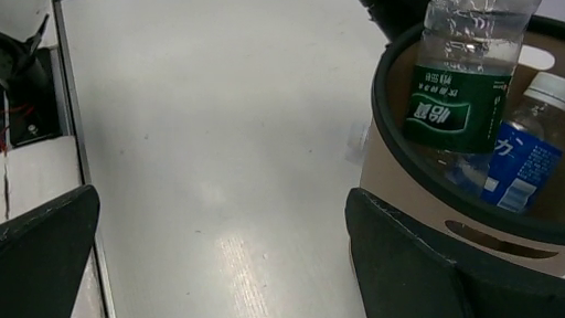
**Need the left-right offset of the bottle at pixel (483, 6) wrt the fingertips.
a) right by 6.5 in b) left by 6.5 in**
a

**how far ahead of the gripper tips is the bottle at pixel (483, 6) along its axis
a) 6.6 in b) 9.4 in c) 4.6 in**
a

